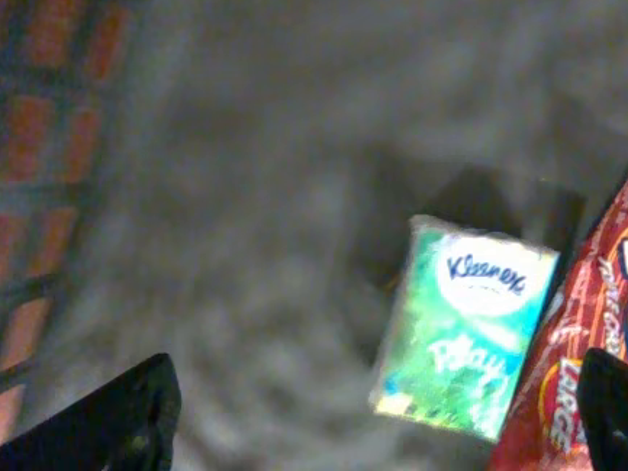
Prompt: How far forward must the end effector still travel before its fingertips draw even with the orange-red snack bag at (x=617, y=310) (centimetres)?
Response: 6.9

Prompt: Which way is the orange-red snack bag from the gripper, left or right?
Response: right

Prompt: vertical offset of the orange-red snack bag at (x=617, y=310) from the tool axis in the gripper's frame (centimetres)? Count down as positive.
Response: 3.7

